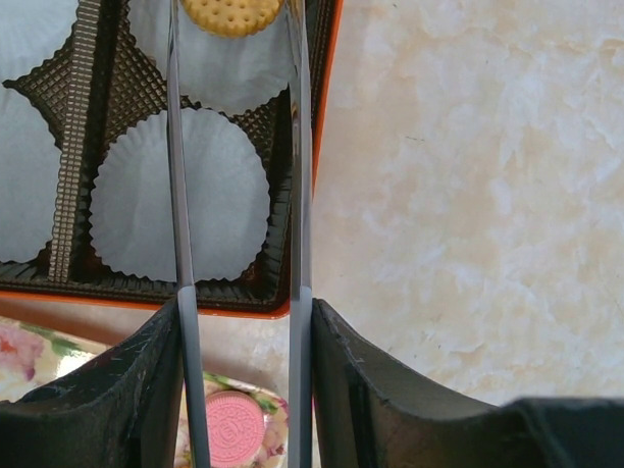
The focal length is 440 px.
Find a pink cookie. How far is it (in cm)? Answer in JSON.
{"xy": [236, 418], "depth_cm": 25.6}
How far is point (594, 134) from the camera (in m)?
0.300
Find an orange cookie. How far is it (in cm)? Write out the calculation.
Pixel: (234, 22)
Edge pixels: (191, 18), (274, 18)
Size in pixels = 274 - 191 = 83 px
Physical size: about 4.3 cm
Distance from the camera = focal length * physical size / size in pixels = 440 * 4.3 / 83 = 22.8 cm
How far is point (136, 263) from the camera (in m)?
0.234
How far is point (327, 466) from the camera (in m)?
0.116
